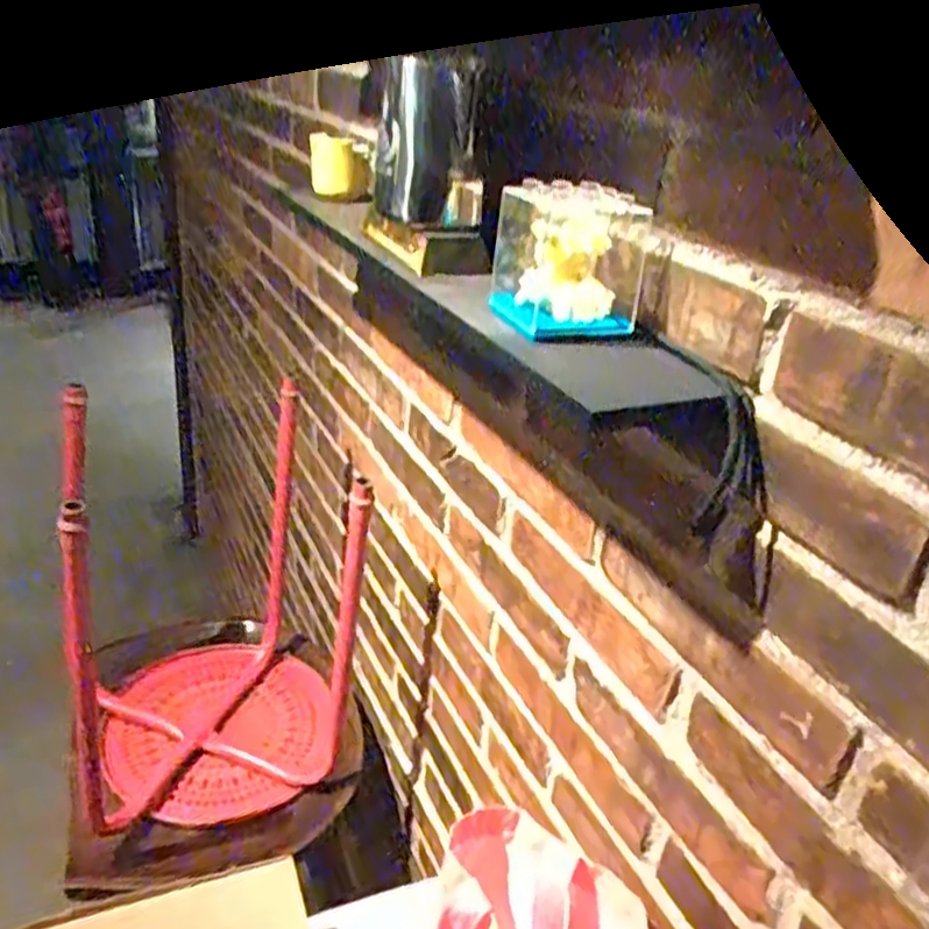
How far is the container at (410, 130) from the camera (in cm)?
64.6
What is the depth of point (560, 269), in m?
0.492
